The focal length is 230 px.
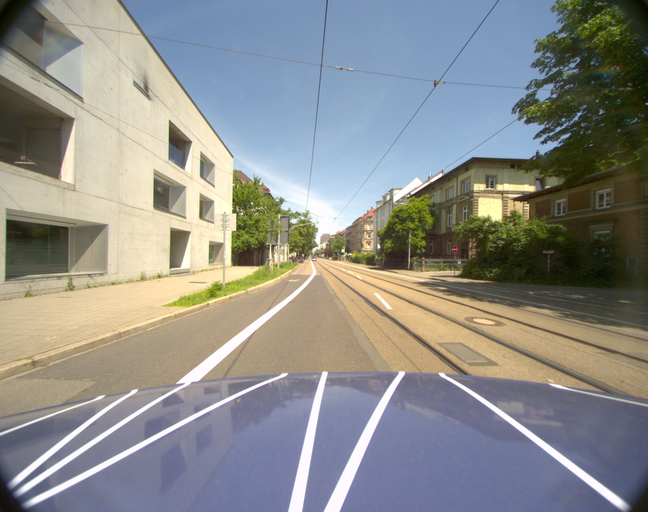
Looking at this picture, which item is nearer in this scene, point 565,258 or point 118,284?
point 118,284

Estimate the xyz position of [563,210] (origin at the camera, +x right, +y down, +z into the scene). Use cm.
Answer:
(2134, -426, 2035)

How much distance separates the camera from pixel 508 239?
1609 cm

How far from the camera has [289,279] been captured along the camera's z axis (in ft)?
53.5

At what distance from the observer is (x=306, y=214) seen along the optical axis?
48539mm

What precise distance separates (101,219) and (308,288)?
9.46m

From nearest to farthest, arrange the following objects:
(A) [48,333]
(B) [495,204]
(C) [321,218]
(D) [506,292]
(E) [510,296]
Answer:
(A) [48,333], (E) [510,296], (D) [506,292], (C) [321,218], (B) [495,204]

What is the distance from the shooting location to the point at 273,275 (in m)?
16.9

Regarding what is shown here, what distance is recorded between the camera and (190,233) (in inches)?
653

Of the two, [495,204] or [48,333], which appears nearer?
[48,333]

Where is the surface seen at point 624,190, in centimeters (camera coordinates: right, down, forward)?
(1883, -428, 1431)

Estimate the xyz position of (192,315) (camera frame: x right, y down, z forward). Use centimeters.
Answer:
(-385, 164, 661)

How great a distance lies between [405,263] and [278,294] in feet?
101

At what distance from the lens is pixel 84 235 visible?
365 inches

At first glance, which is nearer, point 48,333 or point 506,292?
point 48,333

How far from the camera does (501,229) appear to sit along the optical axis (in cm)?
1664

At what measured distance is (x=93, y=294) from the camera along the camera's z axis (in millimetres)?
8678

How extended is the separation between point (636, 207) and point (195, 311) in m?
24.3

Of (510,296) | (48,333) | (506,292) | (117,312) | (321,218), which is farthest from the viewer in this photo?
(321,218)

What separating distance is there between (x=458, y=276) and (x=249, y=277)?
16993 millimetres

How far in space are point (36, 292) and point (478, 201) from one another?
34.0 meters

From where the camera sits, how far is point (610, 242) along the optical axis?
1500 centimetres

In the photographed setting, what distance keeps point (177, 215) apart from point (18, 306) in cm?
973
